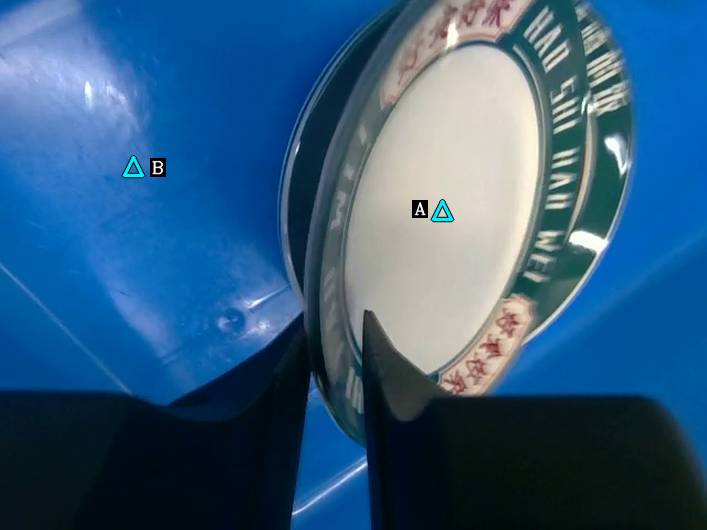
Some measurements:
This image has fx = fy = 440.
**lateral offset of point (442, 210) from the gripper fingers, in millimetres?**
Right by 46 mm.

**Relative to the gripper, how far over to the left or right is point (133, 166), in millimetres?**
Left by 84 mm.

